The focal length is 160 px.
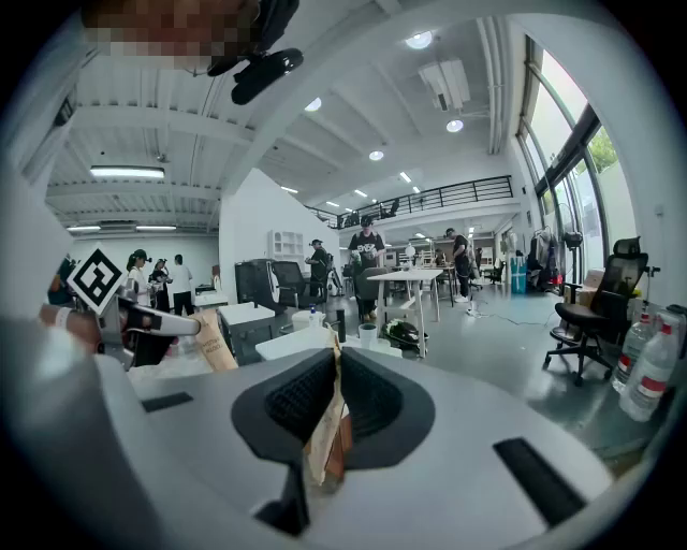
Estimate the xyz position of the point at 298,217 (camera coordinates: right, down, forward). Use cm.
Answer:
(-127.8, -155.9, 445.8)

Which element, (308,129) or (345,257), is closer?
(308,129)

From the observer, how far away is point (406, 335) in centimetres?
147.2

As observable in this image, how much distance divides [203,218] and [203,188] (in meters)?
1.628

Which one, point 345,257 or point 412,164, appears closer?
point 412,164

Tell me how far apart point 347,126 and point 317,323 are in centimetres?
632.8

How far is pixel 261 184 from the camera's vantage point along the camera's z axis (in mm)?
3530

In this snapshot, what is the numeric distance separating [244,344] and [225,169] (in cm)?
268.0

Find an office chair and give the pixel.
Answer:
(592, 313)

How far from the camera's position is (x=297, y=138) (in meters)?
4.789

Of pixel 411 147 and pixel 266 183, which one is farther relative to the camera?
pixel 411 147

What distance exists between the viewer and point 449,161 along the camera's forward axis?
4.339 m

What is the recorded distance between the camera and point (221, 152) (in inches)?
64.89

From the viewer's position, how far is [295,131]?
4445mm

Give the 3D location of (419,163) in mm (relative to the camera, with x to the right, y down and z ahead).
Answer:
(2748, -3906, 4930)

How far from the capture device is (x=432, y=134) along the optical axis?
4.156 meters

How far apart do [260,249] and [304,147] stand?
4.507 metres

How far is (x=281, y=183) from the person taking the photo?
710.6 cm
